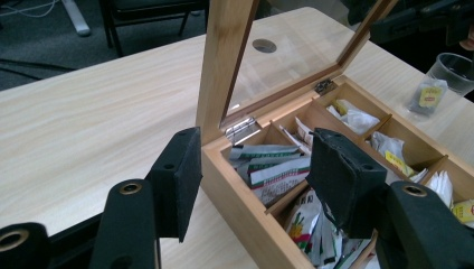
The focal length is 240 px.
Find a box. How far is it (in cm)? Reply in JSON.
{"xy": [252, 99], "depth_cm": 24.2}
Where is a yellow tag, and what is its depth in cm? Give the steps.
Pixel: (429, 98)
Edge pixels: (430, 86), (430, 107)
Span in pixels = 107 - 86 = 21 px
Actual span ~ 3.5 cm
Depth = focal length * actual span / span in pixels = 240 * 3.5 / 21 = 40.0 cm
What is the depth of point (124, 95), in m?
0.35
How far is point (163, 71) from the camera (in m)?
0.39
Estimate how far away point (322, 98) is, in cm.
30.3
